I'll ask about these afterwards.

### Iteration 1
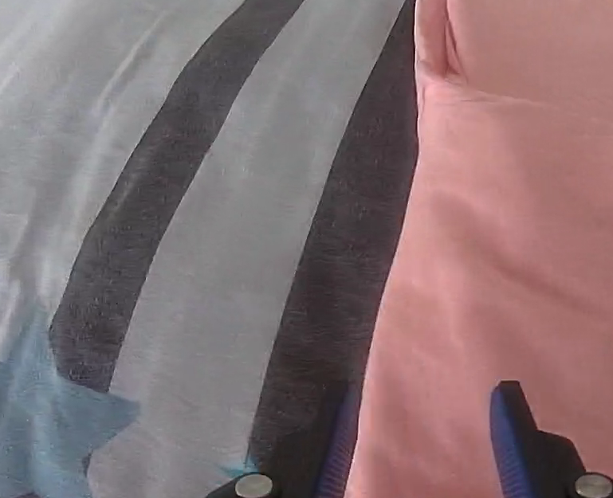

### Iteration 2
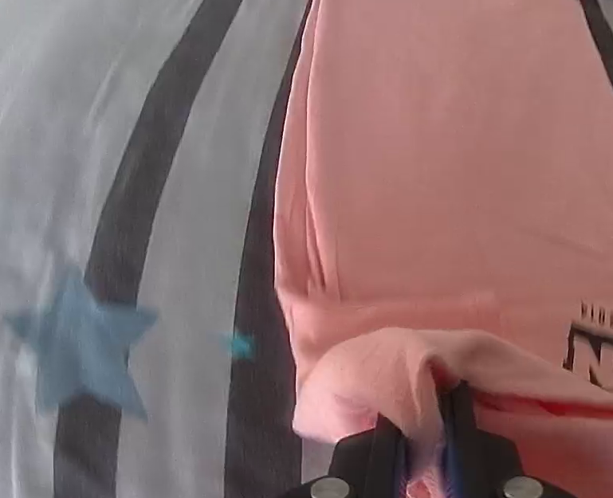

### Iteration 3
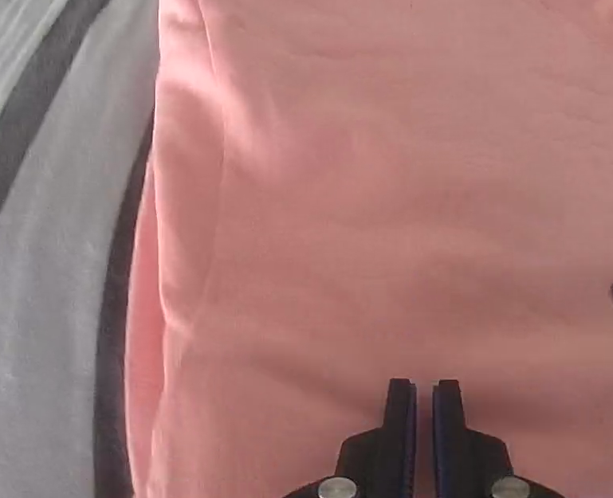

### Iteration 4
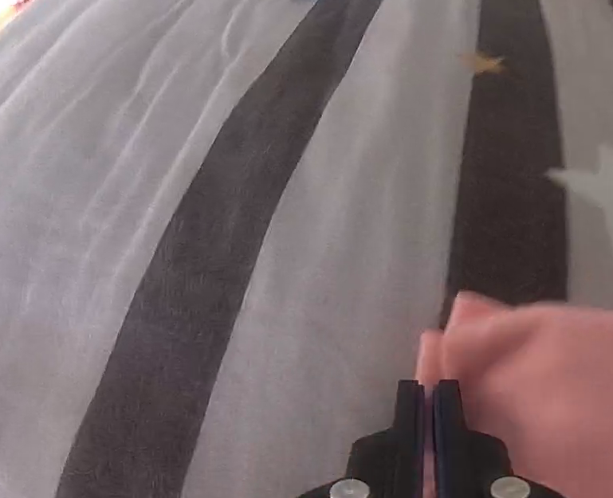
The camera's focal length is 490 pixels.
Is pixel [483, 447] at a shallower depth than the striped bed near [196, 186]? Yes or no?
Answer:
Yes
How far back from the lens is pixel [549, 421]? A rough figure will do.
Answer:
106 mm
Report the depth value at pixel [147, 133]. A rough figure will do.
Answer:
213 mm
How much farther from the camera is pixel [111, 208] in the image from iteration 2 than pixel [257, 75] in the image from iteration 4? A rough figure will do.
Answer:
85 mm
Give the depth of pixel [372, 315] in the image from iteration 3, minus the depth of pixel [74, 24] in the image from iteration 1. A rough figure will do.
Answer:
-147 mm
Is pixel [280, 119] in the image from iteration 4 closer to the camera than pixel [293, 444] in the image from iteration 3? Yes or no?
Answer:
No
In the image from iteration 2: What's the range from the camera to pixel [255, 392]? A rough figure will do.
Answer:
264 mm
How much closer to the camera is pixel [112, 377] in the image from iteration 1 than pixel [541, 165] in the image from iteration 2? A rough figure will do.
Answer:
143 mm
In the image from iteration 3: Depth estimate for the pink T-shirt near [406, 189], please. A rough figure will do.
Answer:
172 mm
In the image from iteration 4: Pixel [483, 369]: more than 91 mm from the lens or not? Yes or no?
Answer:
Yes
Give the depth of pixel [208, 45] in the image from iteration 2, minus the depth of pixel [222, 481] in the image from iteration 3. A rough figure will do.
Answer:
271 mm
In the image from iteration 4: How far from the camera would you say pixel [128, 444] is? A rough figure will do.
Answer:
131 mm
